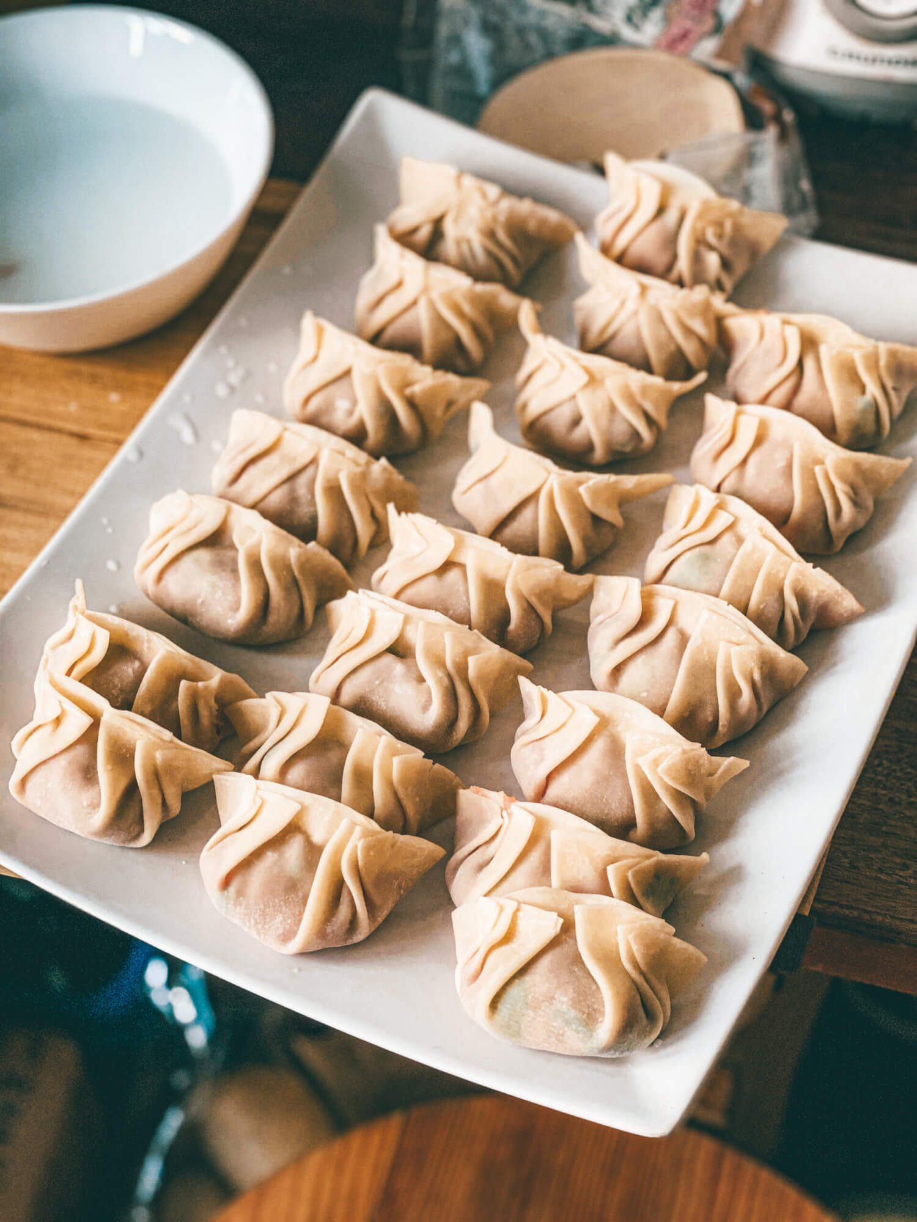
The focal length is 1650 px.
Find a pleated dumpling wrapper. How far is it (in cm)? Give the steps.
Position in the image: (554, 855)
Edges: (456, 836), (691, 880)
Apparent size = √((691 − 456)² + (880 − 836)²) = 239 px
Real size ≈ 7.2 cm
Depth = focal length × real size ÷ apparent size = 1650 × 7.2 ÷ 239 = 49.7 cm
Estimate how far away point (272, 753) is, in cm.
51.6
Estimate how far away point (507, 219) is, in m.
0.617
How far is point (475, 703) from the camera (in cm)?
52.9
